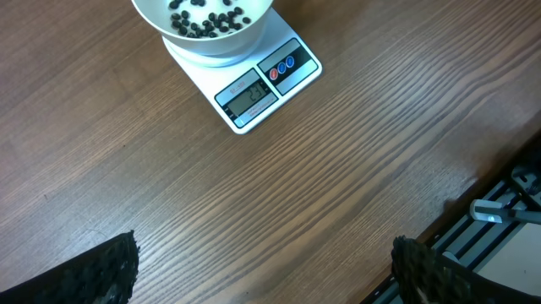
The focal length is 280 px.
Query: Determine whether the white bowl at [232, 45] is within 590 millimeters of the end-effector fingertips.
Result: yep
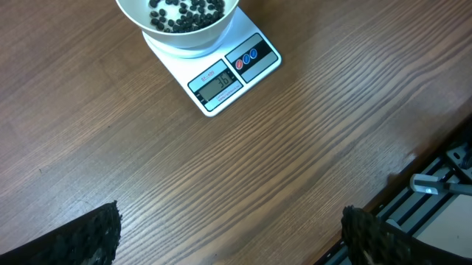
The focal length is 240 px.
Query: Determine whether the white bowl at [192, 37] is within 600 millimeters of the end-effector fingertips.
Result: yep
